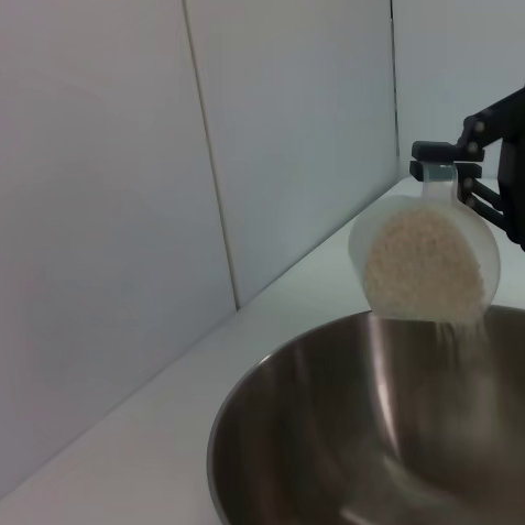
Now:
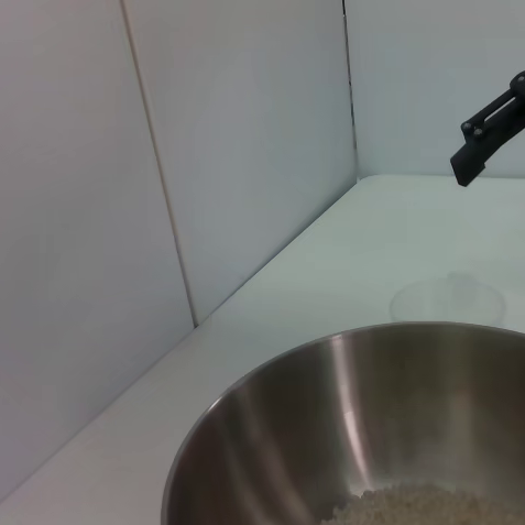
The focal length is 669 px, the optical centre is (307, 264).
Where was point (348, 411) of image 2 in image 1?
[381, 384]
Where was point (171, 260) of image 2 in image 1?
[218, 244]
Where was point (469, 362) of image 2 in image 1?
[496, 341]
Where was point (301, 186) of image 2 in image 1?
[342, 183]
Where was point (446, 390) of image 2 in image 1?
[474, 367]
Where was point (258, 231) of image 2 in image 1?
[299, 223]
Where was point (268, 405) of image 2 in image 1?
[305, 372]
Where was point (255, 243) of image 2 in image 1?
[297, 235]
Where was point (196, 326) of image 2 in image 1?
[238, 308]
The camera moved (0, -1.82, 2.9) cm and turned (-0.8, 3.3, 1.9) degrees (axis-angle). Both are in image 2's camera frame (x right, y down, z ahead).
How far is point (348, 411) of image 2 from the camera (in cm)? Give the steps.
Match in image 1: (381, 384)
Lens distortion: small
Corrected for the turn = (381, 384) rotated by (0.8, -3.3, -1.9) degrees = (346, 372)
Disparity in y = 372 - 411 = -39 px
Pixels from centre = 372 - 264 = 108 px
Depth = (focal length * move down - pixels from centre * move ahead) / disparity = (669 * (-1.82) - 108 * 2.9) / (-39) = (-1217.58 - 313.2) / (-39) = -1530.78 / (-39) = 39.3 cm
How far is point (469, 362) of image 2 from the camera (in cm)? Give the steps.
Match in image 1: (496, 341)
Lens distortion: small
Corrected for the turn = (496, 341) rotated by (0.8, -3.3, -1.9) degrees = (457, 325)
Disparity in y = 325 - 362 = -37 px
Pixels from centre = 325 - 264 = 61 px
Depth = (focal length * move down - pixels from centre * move ahead) / disparity = (669 * (-1.82) - 61 * 2.9) / (-37) = (-1217.58 - 176.9) / (-37) = -1394.48 / (-37) = 37.7 cm
